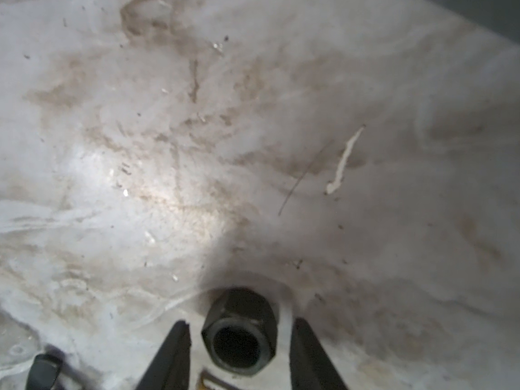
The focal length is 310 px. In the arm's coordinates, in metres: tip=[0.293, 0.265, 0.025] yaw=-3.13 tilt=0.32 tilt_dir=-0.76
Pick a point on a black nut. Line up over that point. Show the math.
Black nut: pixel (239, 337)
Going straight down, the gripper lands at: (237, 336)
Offset right in the image: about 0.001 m
Offset up in the image: about -0.001 m
Image right, in the arm's axes = (cos(yaw), sin(yaw)) = (cos(-3.13), sin(-3.13)) = (-1.000, -0.012)
Image up, in the arm's axes = (-sin(yaw), cos(yaw)) = (0.012, -1.000)
Move = offset right * image right + offset up * image up = 0.001 * (-1.000, -0.012) + (-0.001) * (0.012, -1.000) = (-0.001, 0.001) m
Goal = tip + move = (0.293, 0.265) + (-0.001, 0.001) = (0.292, 0.266) m
Distance to move = sqrt((-0.001)^2 + 0.001^2) = 0.001 m
Lined up already (within 0.02 m)? 0.001 < 0.02, so yes
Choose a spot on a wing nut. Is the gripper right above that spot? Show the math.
Wing nut: pixel (42, 387)
Going straight down, the gripper lands at: (237, 336)
Offset right in the image: about -0.078 m
Offset up in the image: about -0.037 m
Image right, in the arm's axes = (cos(yaw), sin(yaw)) = (cos(-3.13), sin(-3.13)) = (-1.000, -0.012)
Image up, in the arm's axes = (-sin(yaw), cos(yaw)) = (0.012, -1.000)
Move = offset right * image right + offset up * image up = -0.078 * (-1.000, -0.012) + (-0.037) * (0.012, -1.000) = (0.078, 0.038) m
Goal = tip + move = (0.293, 0.265) + (0.078, 0.038) = (0.371, 0.303) m
Distance to move = sqrt(0.078^2 + 0.038^2) = 0.087 m
Lined up (within 0.02 m)? 0.087 >= 0.02, so no
